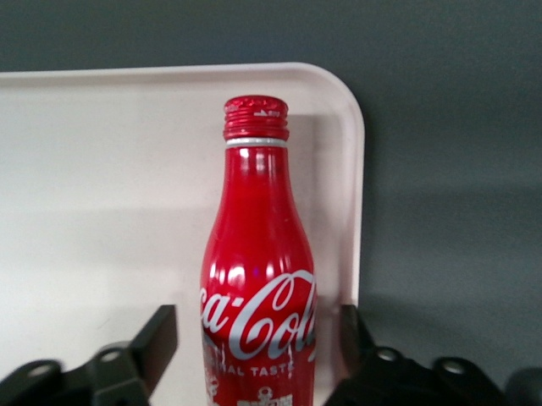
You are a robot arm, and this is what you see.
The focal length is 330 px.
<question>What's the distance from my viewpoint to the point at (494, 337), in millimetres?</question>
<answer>171 mm</answer>
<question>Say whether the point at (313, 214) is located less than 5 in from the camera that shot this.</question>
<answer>no</answer>
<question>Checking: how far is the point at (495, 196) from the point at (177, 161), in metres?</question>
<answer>0.173 m</answer>
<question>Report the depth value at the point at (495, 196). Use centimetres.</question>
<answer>16.8 cm</answer>
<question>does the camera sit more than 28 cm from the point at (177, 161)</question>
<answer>no</answer>
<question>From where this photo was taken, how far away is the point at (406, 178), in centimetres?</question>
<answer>17.3 cm</answer>
